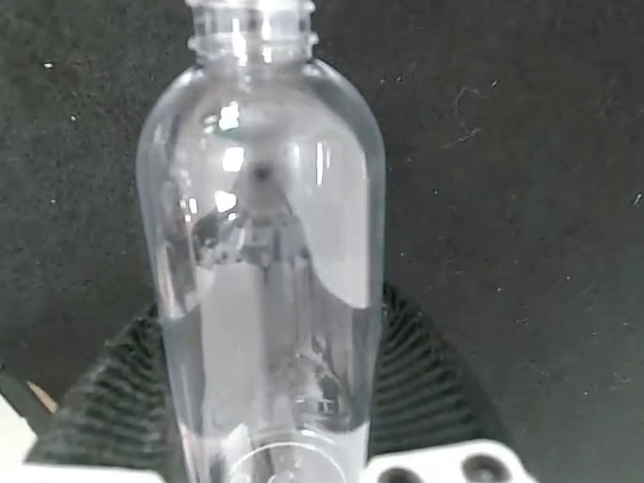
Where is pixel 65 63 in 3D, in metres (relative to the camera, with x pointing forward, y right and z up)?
(0.133, -0.064, 0.045)

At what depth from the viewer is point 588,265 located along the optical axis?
182mm

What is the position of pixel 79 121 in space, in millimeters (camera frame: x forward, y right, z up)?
(139, -63, 32)

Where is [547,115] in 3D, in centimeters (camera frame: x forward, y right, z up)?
(15.9, 6.6, 3.7)

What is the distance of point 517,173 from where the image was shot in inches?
6.48

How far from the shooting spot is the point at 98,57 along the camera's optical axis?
13.4 centimetres

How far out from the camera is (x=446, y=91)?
151 millimetres

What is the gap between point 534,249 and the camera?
0.176 metres

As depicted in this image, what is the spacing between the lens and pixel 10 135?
0.453ft

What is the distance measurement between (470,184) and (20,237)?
5.16 inches

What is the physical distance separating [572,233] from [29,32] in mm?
166

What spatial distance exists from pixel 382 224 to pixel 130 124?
3.00 inches

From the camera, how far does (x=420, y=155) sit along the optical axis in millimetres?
157

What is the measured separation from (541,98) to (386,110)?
0.150 feet

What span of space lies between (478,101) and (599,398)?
12.6cm

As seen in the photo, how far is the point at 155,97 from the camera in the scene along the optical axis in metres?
0.140

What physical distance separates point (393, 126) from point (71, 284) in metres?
0.104

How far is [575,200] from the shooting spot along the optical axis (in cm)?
17.1
